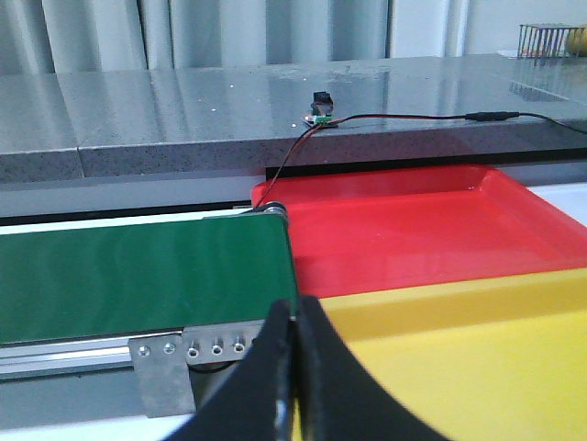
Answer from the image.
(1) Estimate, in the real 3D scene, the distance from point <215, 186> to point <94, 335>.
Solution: Roughly 12.9 in.
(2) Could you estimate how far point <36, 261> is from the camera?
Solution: Roughly 14.3 in.
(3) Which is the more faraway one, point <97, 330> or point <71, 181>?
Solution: Point <71, 181>.
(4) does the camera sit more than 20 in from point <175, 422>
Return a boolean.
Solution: False
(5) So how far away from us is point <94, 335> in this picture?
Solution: Roughly 11.2 in.
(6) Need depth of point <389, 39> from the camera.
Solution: Roughly 46.8 in.
